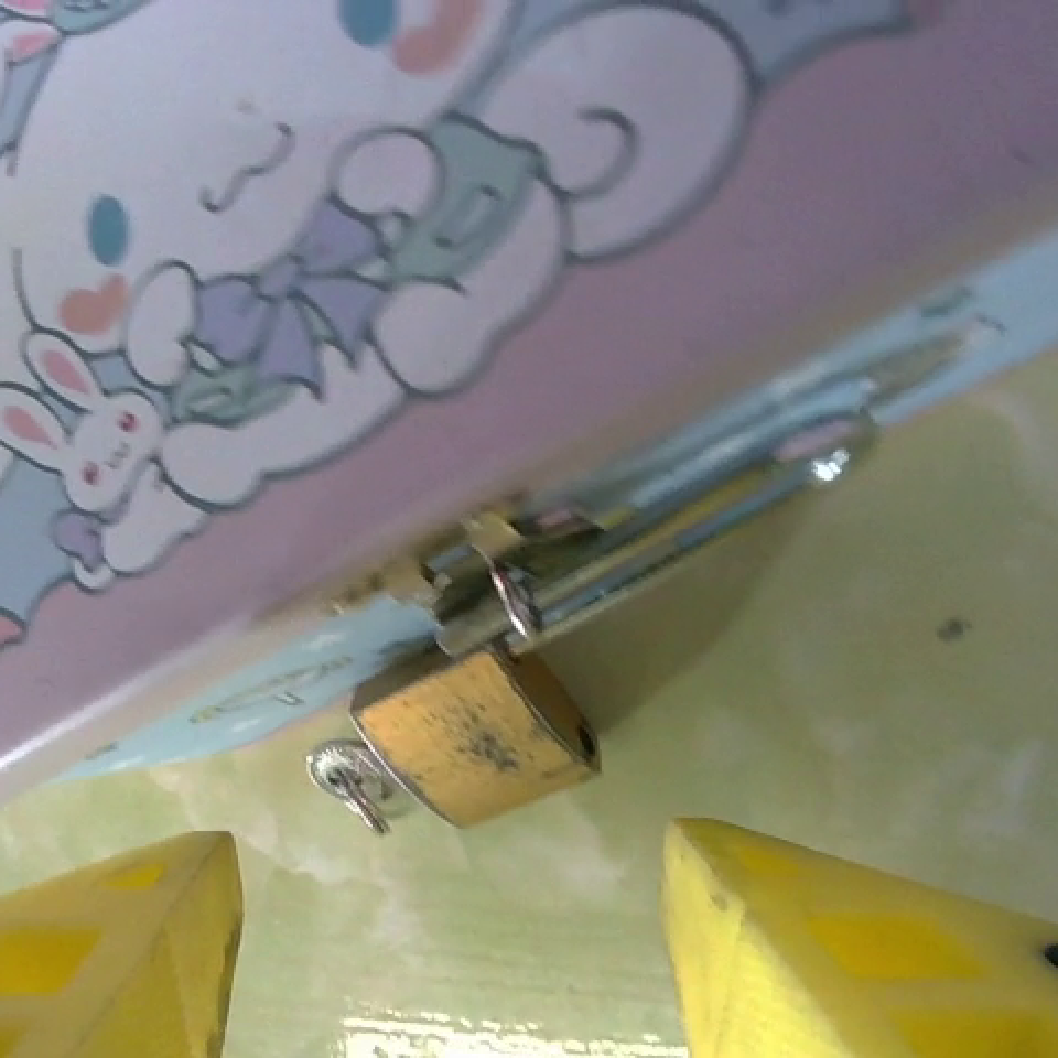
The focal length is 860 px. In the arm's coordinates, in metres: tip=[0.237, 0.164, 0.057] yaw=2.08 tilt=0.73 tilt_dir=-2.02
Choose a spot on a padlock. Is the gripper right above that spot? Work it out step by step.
Padlock: at (472, 735)
Going straight down, the gripper lands at: (588, 798)
Error right in the image ≈ -0.006 m
Error up in the image ≈ 0.012 m
Image right, in the arm's axes = (cos(yaw), sin(yaw)) = (cos(2.08), sin(2.08)) = (-0.487, 0.873)
Image up, in the arm's axes = (-sin(yaw), cos(yaw)) = (-0.873, -0.487)
Move = error right × image right + error up × image up = -0.006 × (-0.487, 0.873) + 0.012 × (-0.873, -0.487) = (-0.008, -0.011) m
Goal = tip + move = (0.237, 0.164) + (-0.008, -0.011) = (0.229, 0.153) m
Distance to move = √((-0.008)² + (-0.011)²) = 0.014 m
Lined up (within 0.02 m)? 0.014 < 0.02, so yes
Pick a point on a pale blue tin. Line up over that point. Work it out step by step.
Pale blue tin: at (386, 265)
Going straight down, the gripper lands at: (588, 798)
Error right in the image ≈ 0.009 m (measured parallel to the ground, though from here the point appears left of the landing spot)
Error up in the image ≈ 0.057 m
Image right, in the arm's axes = (cos(yaw), sin(yaw)) = (cos(2.08), sin(2.08)) = (-0.487, 0.873)
Image up, in the arm's axes = (-sin(yaw), cos(yaw)) = (-0.873, -0.487)
Move = error right × image right + error up × image up = 0.009 × (-0.487, 0.873) + 0.057 × (-0.873, -0.487) = (-0.054, -0.020) m
Goal = tip + move = (0.237, 0.164) + (-0.054, -0.020) = (0.183, 0.144) m
Distance to move = √((-0.054)² + (-0.020)²) = 0.058 m
Lined up before the move (within 0.02 m)? 0.058 ≥ 0.02, so no
